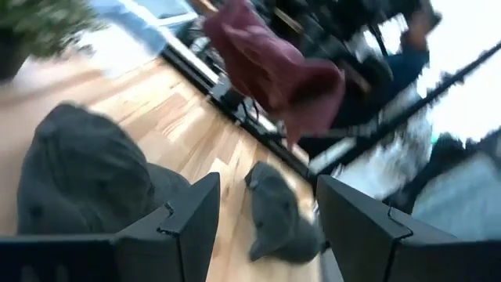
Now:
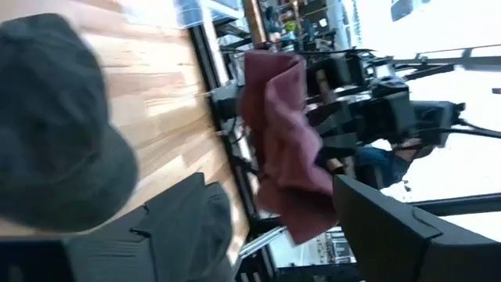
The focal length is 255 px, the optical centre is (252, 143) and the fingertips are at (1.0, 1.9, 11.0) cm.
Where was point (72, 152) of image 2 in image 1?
[134, 194]
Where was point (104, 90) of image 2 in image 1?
[128, 138]
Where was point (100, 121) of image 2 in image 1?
[140, 160]
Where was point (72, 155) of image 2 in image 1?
[136, 196]
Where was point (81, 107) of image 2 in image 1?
[120, 157]
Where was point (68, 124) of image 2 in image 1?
[119, 174]
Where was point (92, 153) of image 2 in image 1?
[149, 187]
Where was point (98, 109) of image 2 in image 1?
[132, 152]
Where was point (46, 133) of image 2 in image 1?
[109, 189]
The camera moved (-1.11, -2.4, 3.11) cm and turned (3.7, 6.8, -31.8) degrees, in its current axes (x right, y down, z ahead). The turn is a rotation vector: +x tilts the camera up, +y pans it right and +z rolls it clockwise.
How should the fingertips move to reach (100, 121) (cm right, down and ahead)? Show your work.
Same point in image 1: (140, 160)
Lens distortion: small
Without the rotation = (140, 160) rotated by (-3.7, -6.8, 31.8) degrees = (107, 103)
Shift in y = 103 − 121 = -18 px
Pixels from centre = 103 − 143 = -40 px
Depth = (focal length × move down − pixels from centre × move ahead) ÷ shift = (255 × (-2.4) − (-40) × 3.11) ÷ (-18) = (-612 − (-124.4)) ÷ (-18) = -487.6 ÷ (-18) = 27.1 cm
Right of the camera ≈ -16.3 cm
Down from the camera ≈ -2.3 cm
Offset = (right, down, depth) − fingertips = (-16.3, -2.3, 27.1) − (1.0, 1.9, 11.0) = (-17.3, -4.2, 16.1) cm
Between the fingers? no
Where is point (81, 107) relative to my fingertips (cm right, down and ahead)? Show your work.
Same point in image 1: (120, 157)
Lens distortion: small
Without the rotation = (120, 157) rotated by (-3.7, -6.8, 31.8) degrees = (90, 89)
Shift in y = 89 − 107 = -18 px
Pixels from centre = 89 − 143 = -54 px
Depth = (focal length × move down − pixels from centre × move ahead) ÷ shift = (255 × (-2.4) − (-54) × 3.11) ÷ (-18) = (-612 − (-167.94)) ÷ (-18) = -444.06 ÷ (-18) = 24.7 cm
Right of the camera ≈ -16.8 cm
Down from the camera ≈ -3.5 cm
Offset = (right, down, depth) − fingertips = (-16.8, -3.5, 24.7) − (1.0, 1.9, 11.0) = (-17.8, -5.4, 13.7) cm
Between the fingers? no
